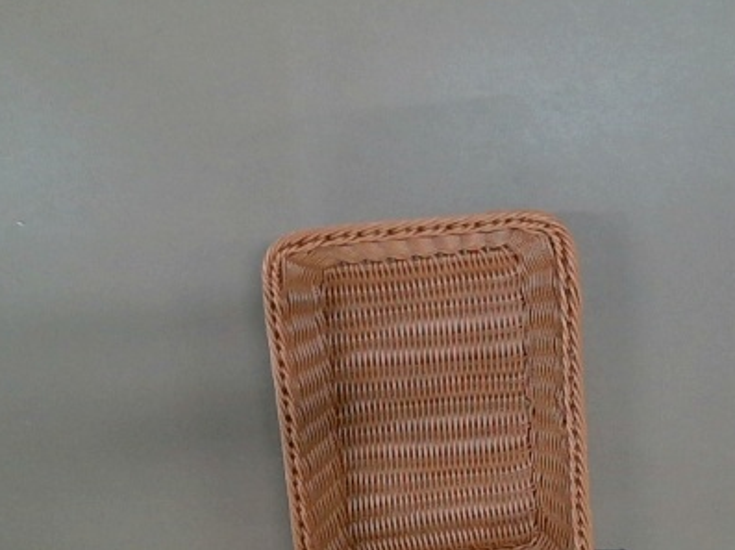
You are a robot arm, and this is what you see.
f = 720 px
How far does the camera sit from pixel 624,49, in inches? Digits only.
22.5
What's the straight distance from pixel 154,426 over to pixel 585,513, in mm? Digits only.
388
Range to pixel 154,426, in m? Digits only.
0.661
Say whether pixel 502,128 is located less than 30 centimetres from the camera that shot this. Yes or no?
no
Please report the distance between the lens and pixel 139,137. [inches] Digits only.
24.9
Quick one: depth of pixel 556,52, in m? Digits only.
0.579
